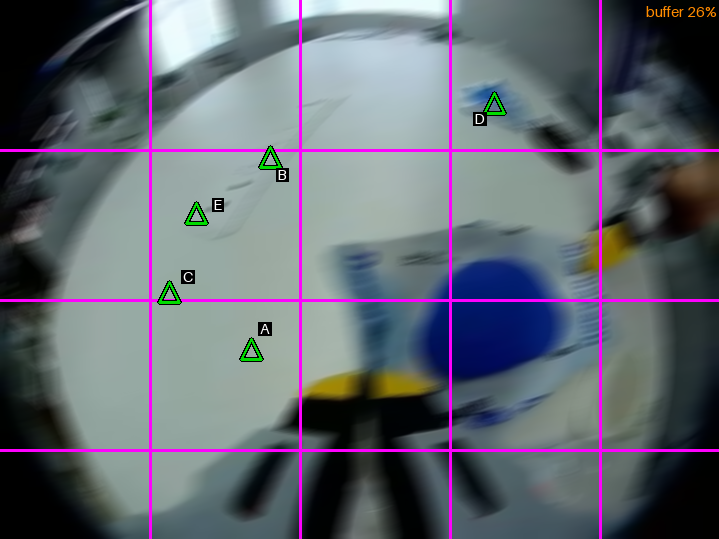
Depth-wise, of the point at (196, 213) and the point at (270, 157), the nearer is the point at (196, 213).
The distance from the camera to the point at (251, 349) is 141 millimeters.
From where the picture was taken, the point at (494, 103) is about 275 millimeters away.
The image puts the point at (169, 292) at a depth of 161 millimeters.
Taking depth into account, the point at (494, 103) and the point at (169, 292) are 499 millimeters apart.
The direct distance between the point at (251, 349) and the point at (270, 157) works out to 208 millimeters.
